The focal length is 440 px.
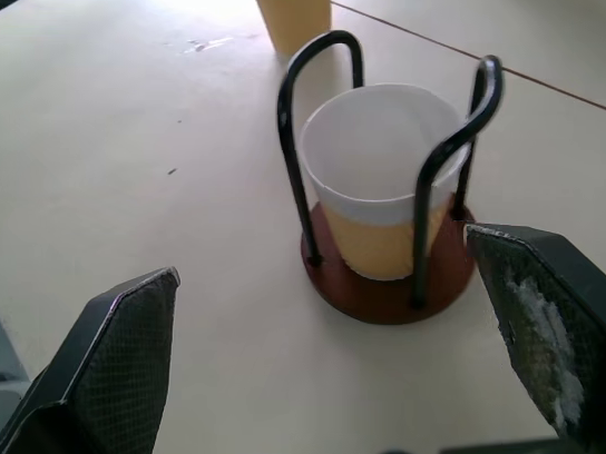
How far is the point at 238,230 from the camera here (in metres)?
0.290

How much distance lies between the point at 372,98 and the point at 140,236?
0.185 meters

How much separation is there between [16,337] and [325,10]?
33.4cm

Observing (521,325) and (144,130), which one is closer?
(521,325)

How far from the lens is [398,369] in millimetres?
224

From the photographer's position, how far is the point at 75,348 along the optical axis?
0.216 feet

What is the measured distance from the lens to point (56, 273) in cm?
29.1

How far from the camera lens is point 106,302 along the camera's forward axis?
7.6cm

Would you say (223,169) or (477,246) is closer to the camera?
(477,246)

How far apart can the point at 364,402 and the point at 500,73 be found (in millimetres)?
159

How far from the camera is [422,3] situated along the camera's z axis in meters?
0.417

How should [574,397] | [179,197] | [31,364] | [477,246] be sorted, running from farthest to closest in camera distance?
1. [179,197]
2. [31,364]
3. [477,246]
4. [574,397]

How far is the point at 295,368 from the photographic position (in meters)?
0.231

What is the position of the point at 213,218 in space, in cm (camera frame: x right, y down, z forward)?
(-6.1, -0.6, 29.9)

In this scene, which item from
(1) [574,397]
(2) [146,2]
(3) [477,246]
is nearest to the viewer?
(1) [574,397]

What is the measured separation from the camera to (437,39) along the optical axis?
385 mm

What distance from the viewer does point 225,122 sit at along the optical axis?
358 mm

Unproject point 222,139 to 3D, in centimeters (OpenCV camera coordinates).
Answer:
(-6.4, -6.9, 34.6)

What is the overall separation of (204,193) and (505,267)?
0.839 ft

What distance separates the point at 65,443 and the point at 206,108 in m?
0.344

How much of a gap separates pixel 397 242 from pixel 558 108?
20.2 cm

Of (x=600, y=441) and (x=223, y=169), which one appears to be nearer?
(x=600, y=441)

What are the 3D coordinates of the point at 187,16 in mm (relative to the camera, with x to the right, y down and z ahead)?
(-123, -226, 468)
